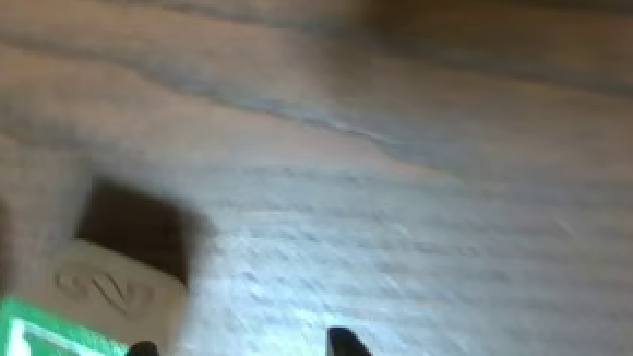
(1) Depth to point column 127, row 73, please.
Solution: Around 148mm
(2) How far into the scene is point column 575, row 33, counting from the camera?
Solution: Around 134mm
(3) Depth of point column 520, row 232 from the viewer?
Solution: Around 146mm
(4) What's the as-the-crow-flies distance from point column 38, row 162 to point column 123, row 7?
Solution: Around 42mm
